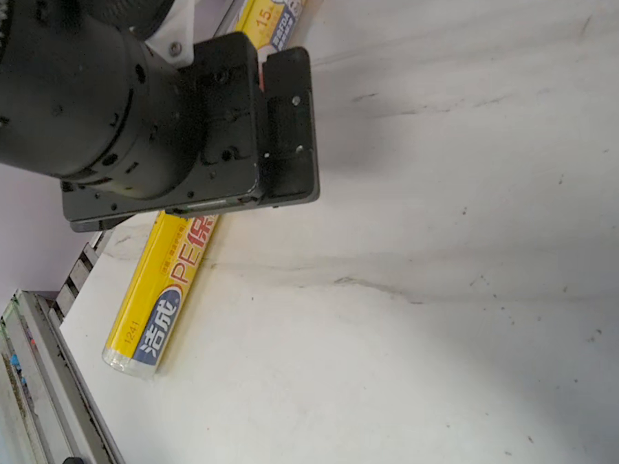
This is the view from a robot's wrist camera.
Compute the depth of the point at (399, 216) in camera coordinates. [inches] Roughly 10.3 in from the viewpoint.
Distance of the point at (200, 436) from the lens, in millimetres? It's roughly 277 mm from the lens.
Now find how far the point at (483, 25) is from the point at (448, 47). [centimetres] Roughly 1.8 cm.
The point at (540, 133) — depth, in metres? About 0.241 m from the camera.
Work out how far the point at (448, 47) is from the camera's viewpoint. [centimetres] Looks like 28.3 cm.
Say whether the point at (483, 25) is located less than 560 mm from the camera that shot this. yes
